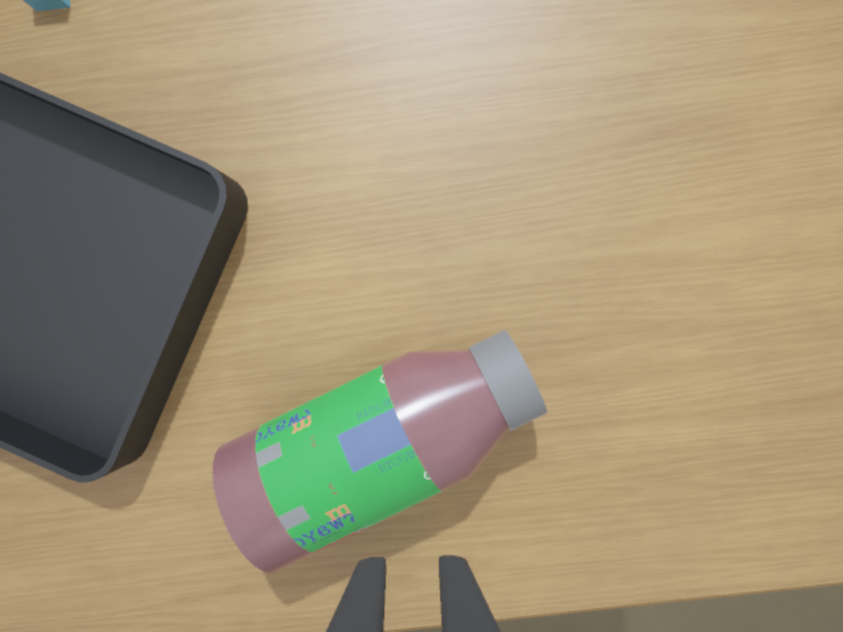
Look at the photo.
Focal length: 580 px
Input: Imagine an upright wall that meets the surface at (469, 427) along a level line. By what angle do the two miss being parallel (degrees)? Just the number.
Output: 61
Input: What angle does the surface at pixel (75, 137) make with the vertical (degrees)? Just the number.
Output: 90
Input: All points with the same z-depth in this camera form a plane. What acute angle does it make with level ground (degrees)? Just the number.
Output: 2
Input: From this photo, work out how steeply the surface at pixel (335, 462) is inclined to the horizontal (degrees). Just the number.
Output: 10
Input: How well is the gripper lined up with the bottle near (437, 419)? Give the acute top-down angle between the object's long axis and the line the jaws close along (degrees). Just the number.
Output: 25
